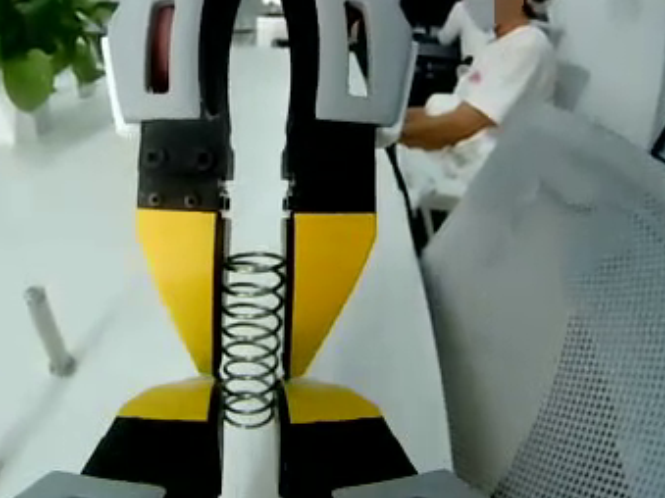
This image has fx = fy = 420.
From the camera's viewpoint, the closer of the spring at column 250, row 330 and the seated person at column 489, row 75 is the spring.
The estimated depth of the point at column 540, row 38 from the camera is 859 millimetres.
The image puts the point at column 77, row 448 at a depth of 160 millimetres.
The camera is separated from the point at column 473, row 397 by 225 millimetres.
The camera sees the point at column 38, row 273 at a depth of 261 millimetres.
The distance from the camera to the point at column 356, row 302 is 289 millimetres.
